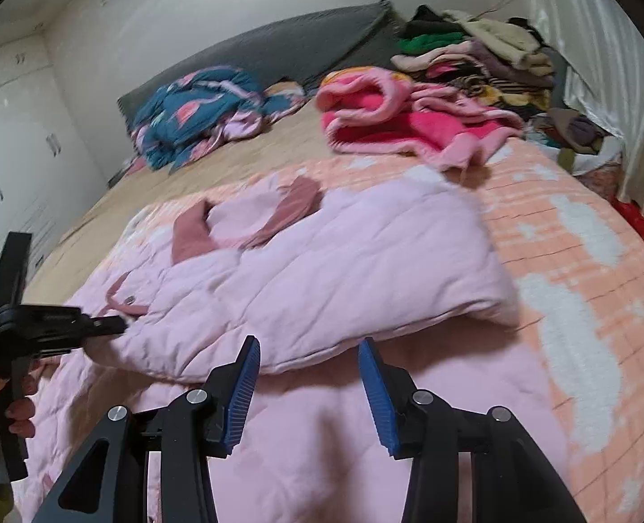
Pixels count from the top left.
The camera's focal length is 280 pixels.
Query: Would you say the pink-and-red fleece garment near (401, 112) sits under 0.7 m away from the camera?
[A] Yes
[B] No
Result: [A]
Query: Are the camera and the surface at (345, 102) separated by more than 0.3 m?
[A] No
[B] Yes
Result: [B]
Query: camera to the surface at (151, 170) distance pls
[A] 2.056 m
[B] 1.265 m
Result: [B]
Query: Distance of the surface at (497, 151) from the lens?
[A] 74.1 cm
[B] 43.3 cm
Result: [B]
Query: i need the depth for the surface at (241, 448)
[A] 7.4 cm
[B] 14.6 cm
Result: [B]
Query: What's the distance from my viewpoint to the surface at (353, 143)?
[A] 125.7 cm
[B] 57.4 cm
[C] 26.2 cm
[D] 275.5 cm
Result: [B]
